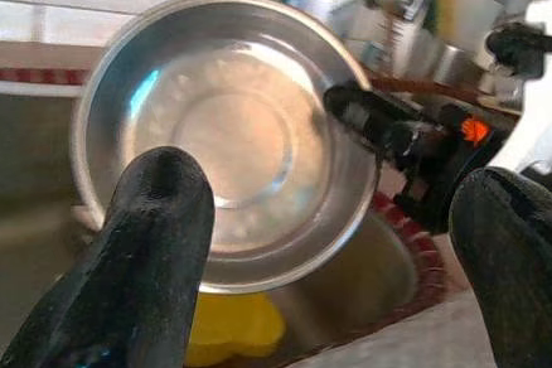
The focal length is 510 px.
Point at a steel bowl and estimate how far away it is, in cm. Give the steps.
Location: (221, 76)
Edge pixels: (104, 58), (361, 219)
Size in the image = √((361 − 104)² + (219 − 58)²) = 303 px
True size ≈ 15.7 cm
Distance = focal length × true size / size in the image = 510 × 15.7 / 303 = 26.4 cm
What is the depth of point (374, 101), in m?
0.266
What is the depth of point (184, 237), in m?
0.078
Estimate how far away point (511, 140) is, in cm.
22.9
